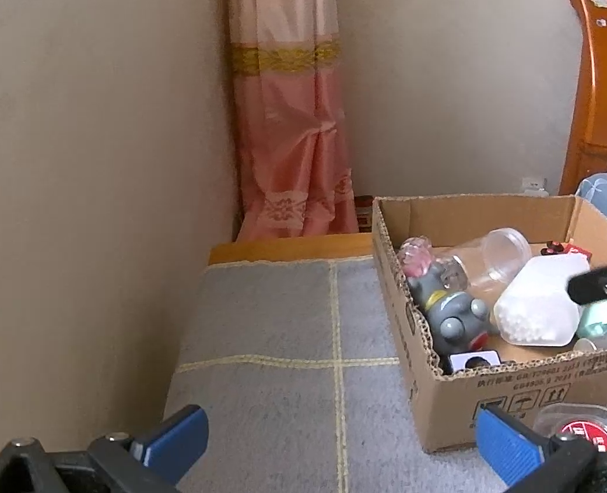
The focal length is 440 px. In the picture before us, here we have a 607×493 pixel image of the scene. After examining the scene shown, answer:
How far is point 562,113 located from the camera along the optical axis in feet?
3.734

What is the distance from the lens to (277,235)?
89.4 cm

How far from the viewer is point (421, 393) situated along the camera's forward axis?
0.251 meters

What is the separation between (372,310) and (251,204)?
2.043ft

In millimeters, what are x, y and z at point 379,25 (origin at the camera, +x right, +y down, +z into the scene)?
(189, -603, 1056)

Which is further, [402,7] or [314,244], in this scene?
[402,7]

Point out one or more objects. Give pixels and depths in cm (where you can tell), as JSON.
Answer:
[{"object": "red label", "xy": [589, 429]}, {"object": "white translucent bottle", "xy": [540, 306], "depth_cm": 28.6}, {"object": "pink curtain", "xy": [290, 120], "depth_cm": 87.0}, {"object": "beige wall", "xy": [27, 179], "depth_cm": 24.2}, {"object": "open cardboard box", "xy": [551, 400], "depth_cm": 23.6}]

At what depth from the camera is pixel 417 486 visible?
23.6 cm

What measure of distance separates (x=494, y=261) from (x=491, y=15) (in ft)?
3.209

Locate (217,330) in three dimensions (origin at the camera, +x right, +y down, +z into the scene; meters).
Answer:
(-0.077, 0.073, 0.376)

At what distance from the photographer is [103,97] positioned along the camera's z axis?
349 millimetres

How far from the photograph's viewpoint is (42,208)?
0.854 feet

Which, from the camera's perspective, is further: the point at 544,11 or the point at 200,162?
the point at 544,11

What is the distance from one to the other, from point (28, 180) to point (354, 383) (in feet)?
0.911

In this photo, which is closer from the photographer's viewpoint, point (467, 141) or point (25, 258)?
point (25, 258)

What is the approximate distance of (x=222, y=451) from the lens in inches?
10.53

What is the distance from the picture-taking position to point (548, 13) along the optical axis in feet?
3.250

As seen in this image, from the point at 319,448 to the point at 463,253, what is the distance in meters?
0.275
